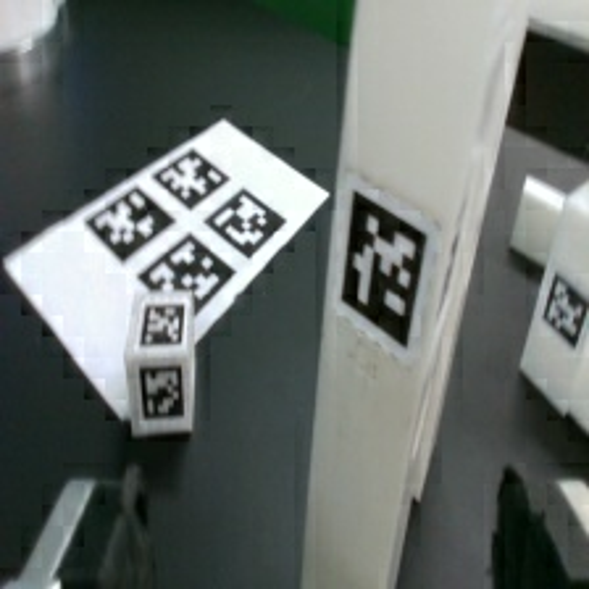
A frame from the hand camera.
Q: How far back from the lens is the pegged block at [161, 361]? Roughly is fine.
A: About 0.20 m
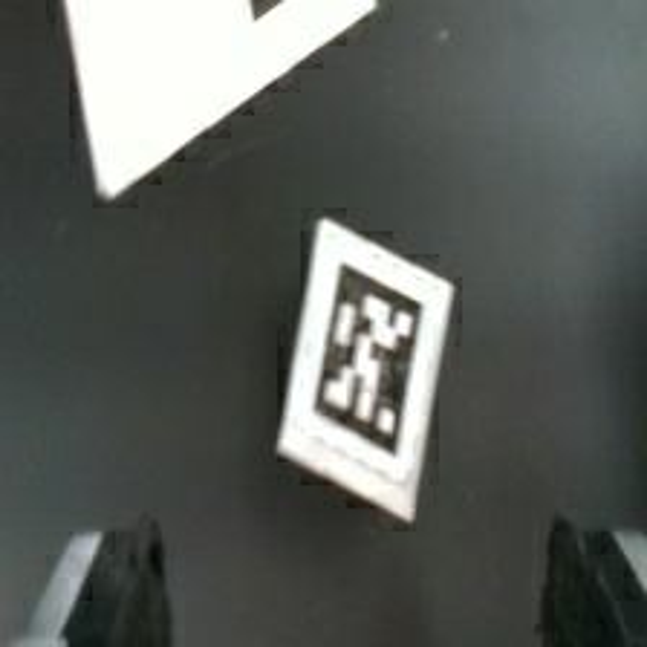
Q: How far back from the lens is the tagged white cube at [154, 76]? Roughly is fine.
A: About 0.14 m
